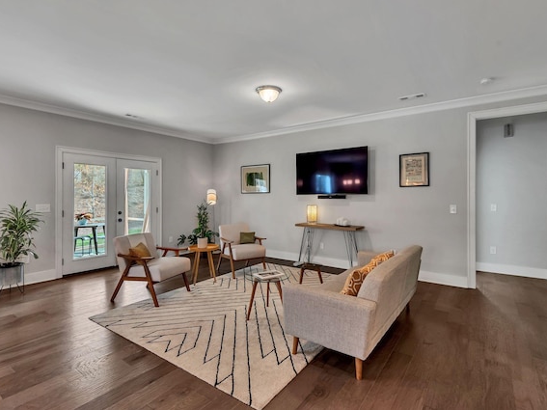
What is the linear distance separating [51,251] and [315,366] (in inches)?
179

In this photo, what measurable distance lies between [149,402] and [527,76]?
15.4 feet

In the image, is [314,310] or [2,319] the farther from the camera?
[2,319]

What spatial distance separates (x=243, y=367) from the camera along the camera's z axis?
2313 millimetres

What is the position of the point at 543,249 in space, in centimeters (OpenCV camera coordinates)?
(424, 70, 462)

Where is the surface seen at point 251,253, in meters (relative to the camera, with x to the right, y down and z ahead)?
(-0.35, 0.77, 4.87)

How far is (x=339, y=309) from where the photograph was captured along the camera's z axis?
84.5 inches

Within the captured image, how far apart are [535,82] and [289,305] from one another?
12.6 feet

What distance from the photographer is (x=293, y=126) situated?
585 cm

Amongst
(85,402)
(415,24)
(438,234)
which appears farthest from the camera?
(438,234)

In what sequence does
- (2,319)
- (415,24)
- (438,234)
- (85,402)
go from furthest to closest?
(438,234) > (2,319) > (415,24) > (85,402)

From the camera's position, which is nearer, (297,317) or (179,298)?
(297,317)

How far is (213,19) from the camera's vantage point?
7.62 ft

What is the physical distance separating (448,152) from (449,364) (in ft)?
9.94

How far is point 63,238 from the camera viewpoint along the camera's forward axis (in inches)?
194

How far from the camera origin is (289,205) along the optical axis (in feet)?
19.9

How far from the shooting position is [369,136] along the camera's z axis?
16.5 feet

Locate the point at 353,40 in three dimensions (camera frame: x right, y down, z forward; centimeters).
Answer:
(69, -142, 258)

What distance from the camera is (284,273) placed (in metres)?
4.98

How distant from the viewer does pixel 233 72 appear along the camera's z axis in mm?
3306

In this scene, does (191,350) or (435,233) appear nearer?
(191,350)

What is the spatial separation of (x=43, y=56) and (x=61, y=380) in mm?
2866

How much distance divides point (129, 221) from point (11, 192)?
1.76 m
